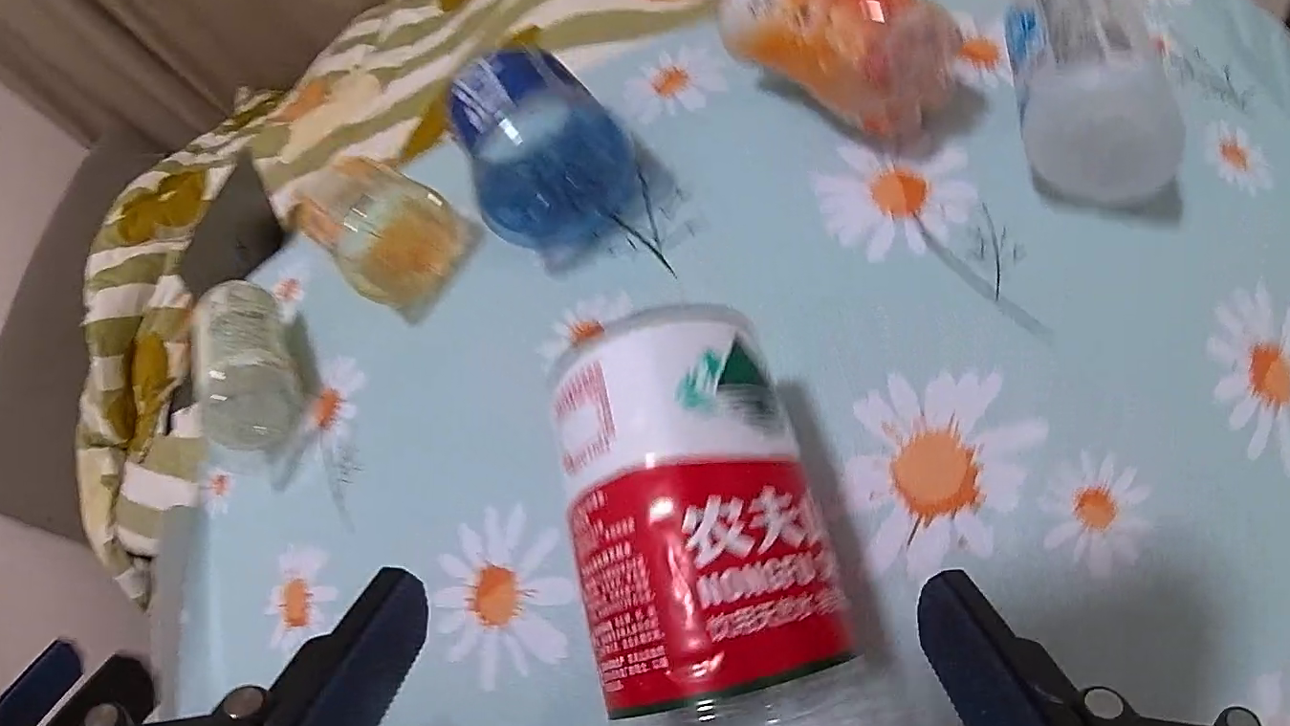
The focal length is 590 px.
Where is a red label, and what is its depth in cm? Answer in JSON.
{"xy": [710, 588], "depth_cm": 11.8}
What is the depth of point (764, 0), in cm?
18.3
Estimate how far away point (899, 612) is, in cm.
14.8
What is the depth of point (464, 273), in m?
0.263
